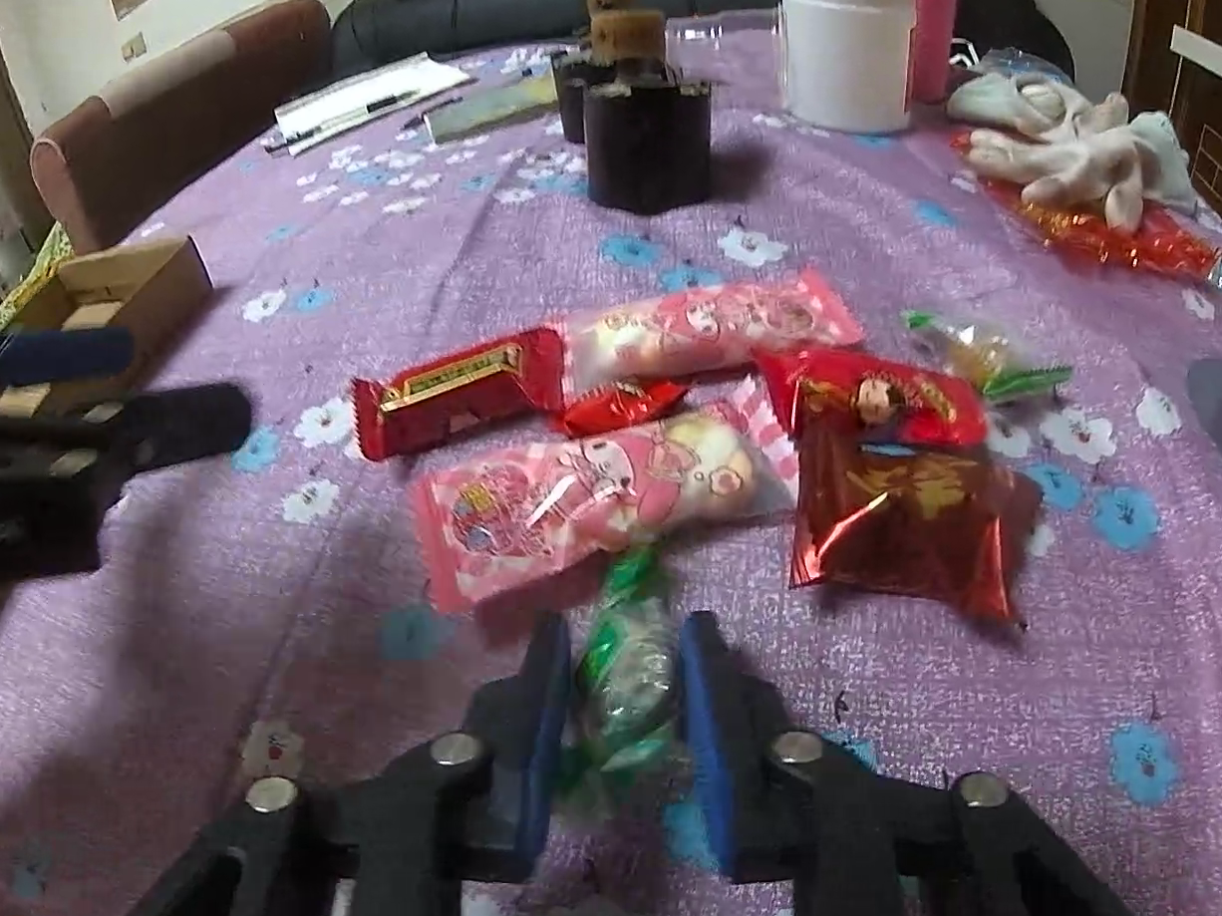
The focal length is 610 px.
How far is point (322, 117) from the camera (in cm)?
47.9
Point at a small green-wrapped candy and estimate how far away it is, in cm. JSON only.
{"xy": [632, 676], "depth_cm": 10.9}
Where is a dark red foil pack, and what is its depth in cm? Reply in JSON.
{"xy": [907, 516], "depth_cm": 12.0}
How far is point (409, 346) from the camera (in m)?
0.213
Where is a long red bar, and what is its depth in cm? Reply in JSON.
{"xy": [456, 392], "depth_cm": 17.0}
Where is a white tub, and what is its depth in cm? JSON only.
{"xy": [843, 48], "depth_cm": 27.7}
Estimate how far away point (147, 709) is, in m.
0.126
